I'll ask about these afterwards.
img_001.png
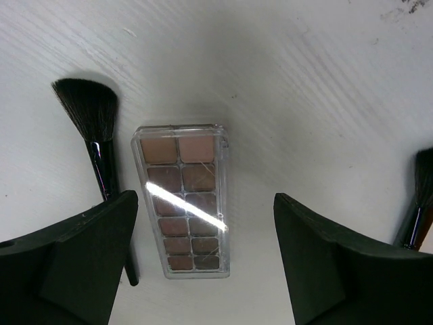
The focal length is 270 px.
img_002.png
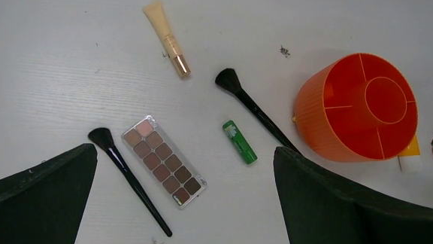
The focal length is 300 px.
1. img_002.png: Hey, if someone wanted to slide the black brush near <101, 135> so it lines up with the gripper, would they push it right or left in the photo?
right
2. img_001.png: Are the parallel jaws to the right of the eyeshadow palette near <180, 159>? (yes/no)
yes
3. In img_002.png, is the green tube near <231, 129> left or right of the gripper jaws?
right
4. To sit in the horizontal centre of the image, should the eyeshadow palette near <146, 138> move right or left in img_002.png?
right
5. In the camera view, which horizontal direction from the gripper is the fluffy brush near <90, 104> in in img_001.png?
left
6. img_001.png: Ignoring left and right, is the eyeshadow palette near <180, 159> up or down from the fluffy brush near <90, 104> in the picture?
down
